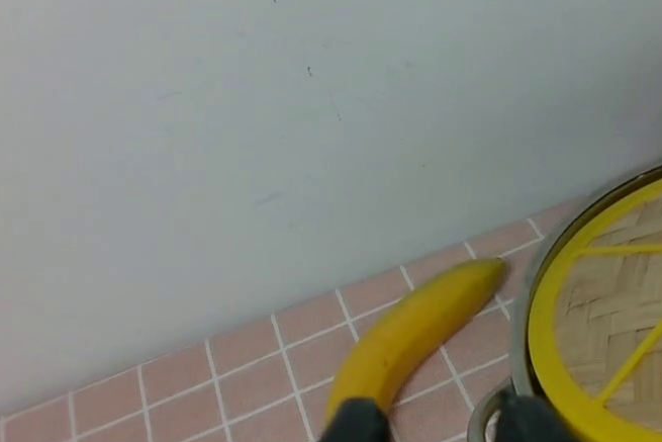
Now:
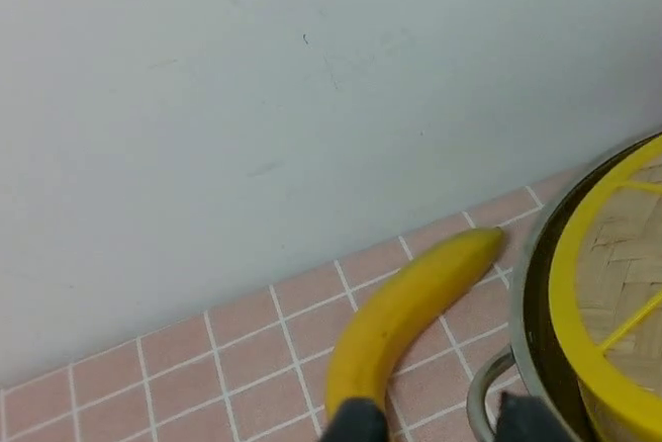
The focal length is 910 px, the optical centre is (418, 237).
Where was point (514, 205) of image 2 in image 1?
[515, 236]
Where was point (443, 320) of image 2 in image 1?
[443, 350]
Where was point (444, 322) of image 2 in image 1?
[444, 352]
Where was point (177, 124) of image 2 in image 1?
[181, 154]
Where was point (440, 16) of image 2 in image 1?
[442, 49]
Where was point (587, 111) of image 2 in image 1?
[588, 143]
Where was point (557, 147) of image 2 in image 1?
[558, 178]
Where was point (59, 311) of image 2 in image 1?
[60, 338]
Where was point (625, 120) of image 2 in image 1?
[625, 152]
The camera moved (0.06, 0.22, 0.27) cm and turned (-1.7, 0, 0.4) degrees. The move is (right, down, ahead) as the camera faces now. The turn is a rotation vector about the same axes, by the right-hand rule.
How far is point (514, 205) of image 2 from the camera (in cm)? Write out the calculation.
In image 1: (515, 236)
Lens distortion: small
Without the rotation = (515, 236) rotated by (1.7, 0, -0.4) degrees = (515, 208)
Shift in y = 208 - 205 = 3 px, too small to triangulate
Estimated depth ≈ 61.2 cm
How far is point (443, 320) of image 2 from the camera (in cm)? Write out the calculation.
In image 1: (443, 350)
Lens distortion: small
Without the rotation = (443, 350) rotated by (1.7, 0, -0.4) degrees = (444, 322)
Shift in y = 322 - 320 = 2 px, too small to triangulate
Estimated depth ≈ 56.2 cm
